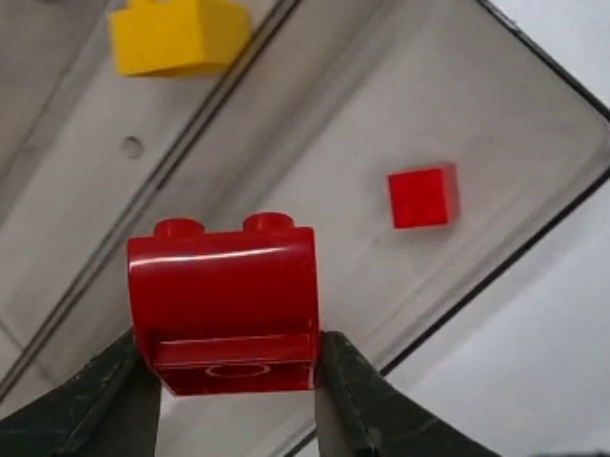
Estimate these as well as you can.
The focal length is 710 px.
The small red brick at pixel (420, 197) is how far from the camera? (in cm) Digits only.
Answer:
20.0
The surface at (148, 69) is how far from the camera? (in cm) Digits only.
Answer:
21.1
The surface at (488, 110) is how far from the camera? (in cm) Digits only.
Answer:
20.9
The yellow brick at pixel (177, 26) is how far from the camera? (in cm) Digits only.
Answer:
20.4
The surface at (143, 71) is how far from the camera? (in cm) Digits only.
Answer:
21.2
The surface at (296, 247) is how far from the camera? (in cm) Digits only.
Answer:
12.0
